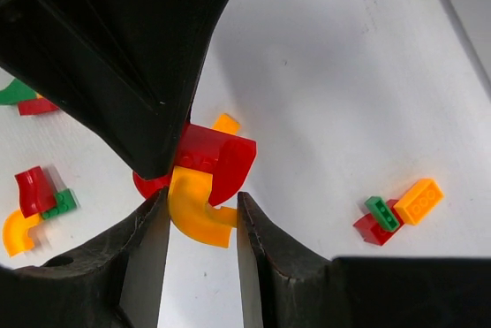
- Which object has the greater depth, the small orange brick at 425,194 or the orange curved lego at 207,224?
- Between the orange curved lego at 207,224 and the small orange brick at 425,194, the one that lies farther from the camera is the small orange brick.
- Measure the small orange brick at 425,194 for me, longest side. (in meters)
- The length of the small orange brick at 425,194 is about 0.03 metres.
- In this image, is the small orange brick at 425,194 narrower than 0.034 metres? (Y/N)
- Y
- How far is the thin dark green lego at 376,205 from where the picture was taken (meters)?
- The camera is separated from the thin dark green lego at 376,205 by 0.23 metres.
